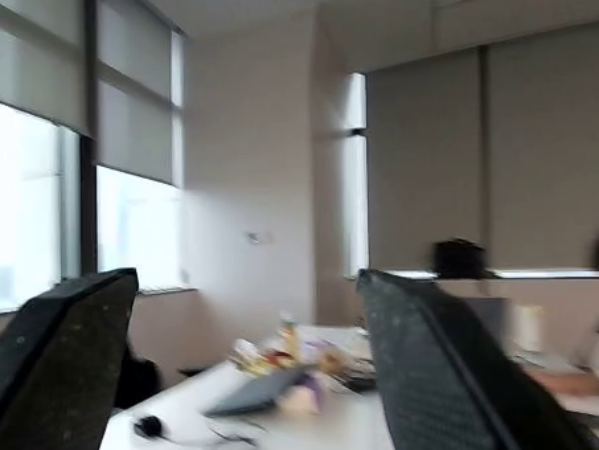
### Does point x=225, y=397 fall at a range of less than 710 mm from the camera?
No

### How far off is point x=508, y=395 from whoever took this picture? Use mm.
About 59 mm

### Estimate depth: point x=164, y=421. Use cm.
About 79.3 cm

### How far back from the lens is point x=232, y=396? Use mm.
About 890 mm

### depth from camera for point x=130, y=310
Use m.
About 0.094 m

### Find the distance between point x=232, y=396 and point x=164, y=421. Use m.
About 0.160 m

